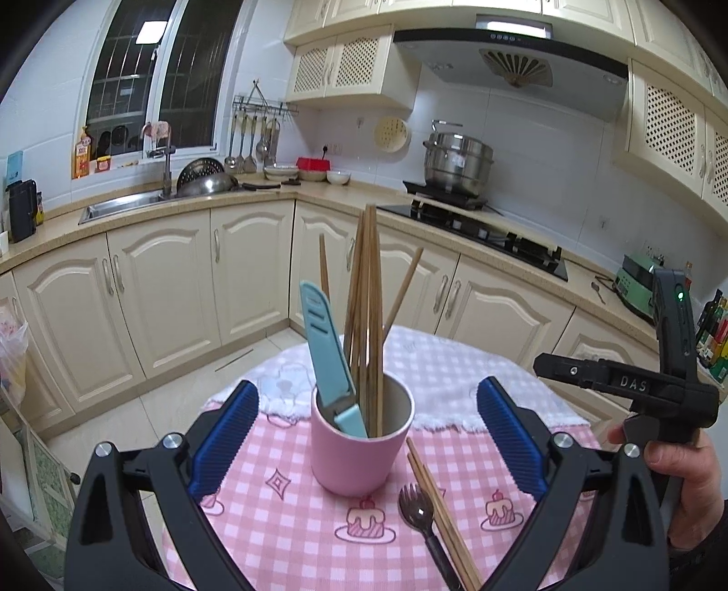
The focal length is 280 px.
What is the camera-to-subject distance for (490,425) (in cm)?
9.8

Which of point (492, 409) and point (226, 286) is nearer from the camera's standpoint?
point (492, 409)

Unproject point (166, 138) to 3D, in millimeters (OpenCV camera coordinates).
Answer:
(-934, -772, 880)

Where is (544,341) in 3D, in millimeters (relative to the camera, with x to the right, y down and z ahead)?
(552, 115, 740)

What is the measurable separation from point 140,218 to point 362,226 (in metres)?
0.916

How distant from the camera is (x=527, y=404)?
1.179 feet

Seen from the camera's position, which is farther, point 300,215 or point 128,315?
point 300,215

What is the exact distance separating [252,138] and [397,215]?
1.120 meters

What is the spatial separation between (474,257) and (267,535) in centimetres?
83.8

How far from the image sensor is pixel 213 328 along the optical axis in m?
1.146

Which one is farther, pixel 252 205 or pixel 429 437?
pixel 252 205

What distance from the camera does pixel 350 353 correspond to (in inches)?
9.13

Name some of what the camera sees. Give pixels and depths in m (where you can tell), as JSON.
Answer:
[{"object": "sink", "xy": [122, 207]}, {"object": "steel pot", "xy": [457, 162], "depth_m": 0.923}, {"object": "dark spork", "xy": [420, 513], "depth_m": 0.205}, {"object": "pink cup", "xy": [361, 447], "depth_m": 0.176}, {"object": "pink checked cloth", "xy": [282, 513], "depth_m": 0.194}]

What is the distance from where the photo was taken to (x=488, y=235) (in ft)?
2.877

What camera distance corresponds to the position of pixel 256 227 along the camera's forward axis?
112.1 cm

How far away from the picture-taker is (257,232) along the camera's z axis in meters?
1.134

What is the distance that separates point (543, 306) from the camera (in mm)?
716

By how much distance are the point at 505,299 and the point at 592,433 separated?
1.760 feet
